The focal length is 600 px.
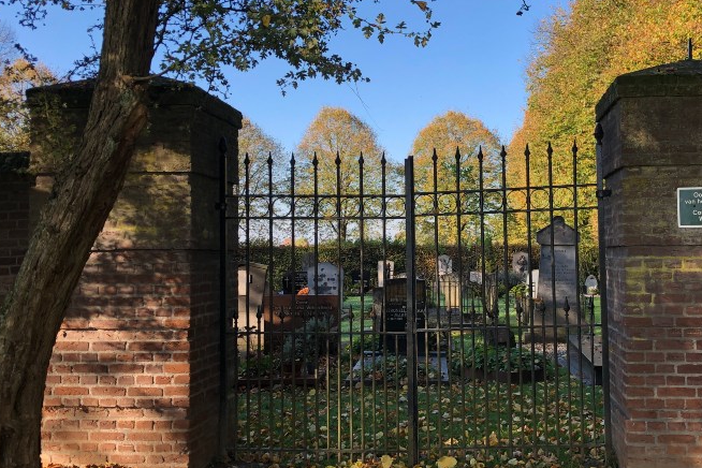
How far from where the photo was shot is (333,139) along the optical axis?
35.5 meters

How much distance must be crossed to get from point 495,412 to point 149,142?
4603mm

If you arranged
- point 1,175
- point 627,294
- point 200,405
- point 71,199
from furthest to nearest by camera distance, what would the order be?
point 1,175, point 200,405, point 627,294, point 71,199

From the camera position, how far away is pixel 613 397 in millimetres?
4555

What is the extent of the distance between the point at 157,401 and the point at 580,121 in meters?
19.1

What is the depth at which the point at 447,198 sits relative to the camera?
1117 inches

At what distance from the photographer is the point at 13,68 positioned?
16.1 ft

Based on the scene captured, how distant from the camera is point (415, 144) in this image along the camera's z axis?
36.3 metres

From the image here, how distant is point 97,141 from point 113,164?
150 millimetres

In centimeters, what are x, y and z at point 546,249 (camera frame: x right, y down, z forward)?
(428, 34, 1268)

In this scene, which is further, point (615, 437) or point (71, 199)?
point (615, 437)

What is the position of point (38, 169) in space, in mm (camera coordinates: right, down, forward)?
(-2356, -490, 4873)

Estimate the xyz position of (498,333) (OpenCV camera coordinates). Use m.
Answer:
(2.56, 1.72, 10.12)

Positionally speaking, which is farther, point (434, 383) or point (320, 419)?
point (434, 383)

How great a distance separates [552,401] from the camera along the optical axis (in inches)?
276

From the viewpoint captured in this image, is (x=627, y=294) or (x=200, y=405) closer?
(x=627, y=294)

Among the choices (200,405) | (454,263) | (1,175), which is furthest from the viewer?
(454,263)

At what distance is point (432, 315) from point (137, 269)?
836cm

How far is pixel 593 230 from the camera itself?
18529 millimetres

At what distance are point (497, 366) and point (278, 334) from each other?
400 cm

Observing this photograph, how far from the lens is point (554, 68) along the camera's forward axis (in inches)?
941

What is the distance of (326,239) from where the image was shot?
2525 cm

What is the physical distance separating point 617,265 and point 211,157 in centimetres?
332
